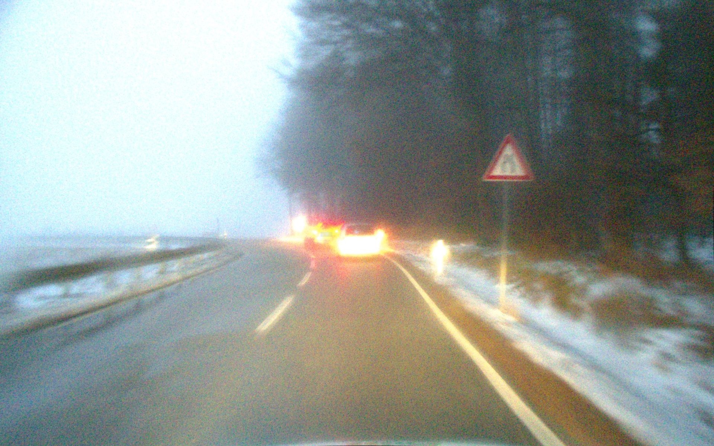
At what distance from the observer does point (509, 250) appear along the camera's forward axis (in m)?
23.6

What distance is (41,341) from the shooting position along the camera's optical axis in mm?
7748

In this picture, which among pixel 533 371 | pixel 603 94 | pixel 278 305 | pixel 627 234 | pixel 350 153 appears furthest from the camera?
pixel 350 153

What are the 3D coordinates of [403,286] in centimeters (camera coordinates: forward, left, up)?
(1423, -96, -151)

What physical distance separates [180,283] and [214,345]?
8.25m

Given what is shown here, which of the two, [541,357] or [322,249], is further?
[322,249]

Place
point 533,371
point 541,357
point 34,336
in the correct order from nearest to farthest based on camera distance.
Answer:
1. point 533,371
2. point 541,357
3. point 34,336

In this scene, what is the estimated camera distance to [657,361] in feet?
24.4

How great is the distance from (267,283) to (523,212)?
1030 centimetres

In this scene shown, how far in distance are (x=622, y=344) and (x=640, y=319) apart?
972mm

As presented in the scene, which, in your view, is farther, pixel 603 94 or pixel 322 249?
pixel 322 249

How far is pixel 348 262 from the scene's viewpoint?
2229cm

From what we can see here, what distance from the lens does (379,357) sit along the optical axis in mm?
6836

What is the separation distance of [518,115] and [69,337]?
18009 millimetres

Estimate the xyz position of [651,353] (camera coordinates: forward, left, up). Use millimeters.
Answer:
(7854, -3776, -1674)

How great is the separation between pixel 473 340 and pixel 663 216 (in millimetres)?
8198

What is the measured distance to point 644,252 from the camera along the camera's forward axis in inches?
540

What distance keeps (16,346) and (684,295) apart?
398 inches

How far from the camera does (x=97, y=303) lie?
10961 mm

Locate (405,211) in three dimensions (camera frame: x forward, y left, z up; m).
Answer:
(45.28, -3.19, 0.58)

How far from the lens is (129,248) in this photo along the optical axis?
15.6 metres

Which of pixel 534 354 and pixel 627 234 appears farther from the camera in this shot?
pixel 627 234

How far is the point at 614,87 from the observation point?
52.0ft
